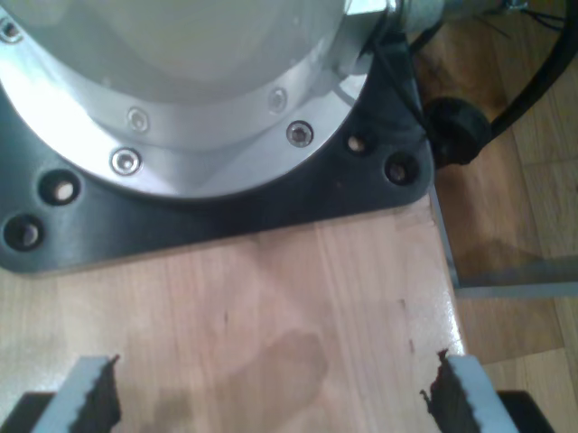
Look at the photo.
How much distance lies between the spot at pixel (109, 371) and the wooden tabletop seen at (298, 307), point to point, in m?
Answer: 0.076 m
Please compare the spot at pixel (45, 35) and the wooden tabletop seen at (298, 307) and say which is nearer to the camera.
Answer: The spot at pixel (45, 35)
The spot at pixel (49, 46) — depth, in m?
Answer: 0.087 m
